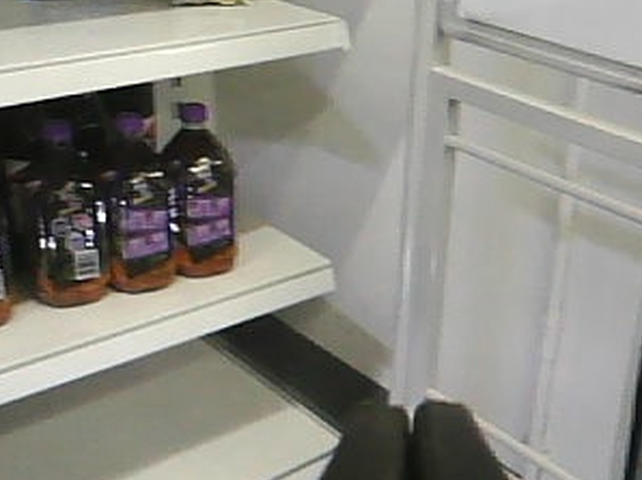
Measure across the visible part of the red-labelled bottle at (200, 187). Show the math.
Real size ≈ 20.2 cm
Edge pixels: (191, 102), (211, 275)
Size in the image = √((211 − 191)² + (275 − 102)²) = 174 px
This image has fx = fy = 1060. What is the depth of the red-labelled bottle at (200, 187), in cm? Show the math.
Distance from the camera = focal length × real size / size in the image = 1060 × 20.2 / 174 = 123.1 cm
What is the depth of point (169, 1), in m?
1.246
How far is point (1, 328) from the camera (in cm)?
110.9
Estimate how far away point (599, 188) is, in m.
1.179
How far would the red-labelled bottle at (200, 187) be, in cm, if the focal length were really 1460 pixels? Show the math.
Distance from the camera = focal length × real size / size in the image = 1460 × 20.2 / 174 = 169.5 cm
